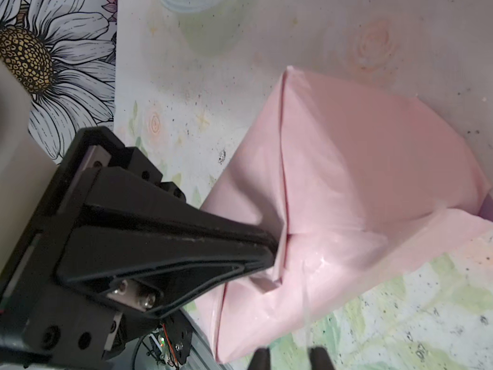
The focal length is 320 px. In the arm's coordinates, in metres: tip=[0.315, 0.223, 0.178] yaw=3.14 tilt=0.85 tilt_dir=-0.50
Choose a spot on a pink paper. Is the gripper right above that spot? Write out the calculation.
Pink paper: at (351, 172)
Spot straight below the gripper: (450, 251)
Error right in the picture ≈ -0.002 m
Error up in the picture ≈ 0.052 m
Picture right, in the arm's axes = (cos(yaw), sin(yaw)) = (cos(3.14), sin(3.14)) = (-1.000, 0.002)
Picture up, in the arm's axes = (-sin(yaw), cos(yaw)) = (-0.002, -1.000)
Move = error right · picture right + error up · picture up = -0.002 · (-1.000, 0.002) + 0.052 · (-0.002, -1.000) = (0.002, -0.052) m
Goal = tip + move = (0.315, 0.223) + (0.002, -0.052) = (0.317, 0.171) m
Distance to move = √(0.002² + (-0.052)²) = 0.052 m
Lined up (within 0.02 m)? 0.052 ≥ 0.02, so no
